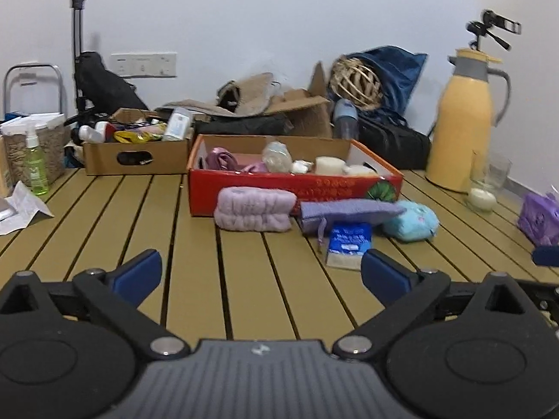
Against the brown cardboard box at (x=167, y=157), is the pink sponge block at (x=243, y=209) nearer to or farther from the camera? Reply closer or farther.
Closer

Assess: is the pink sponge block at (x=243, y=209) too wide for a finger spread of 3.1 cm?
Yes

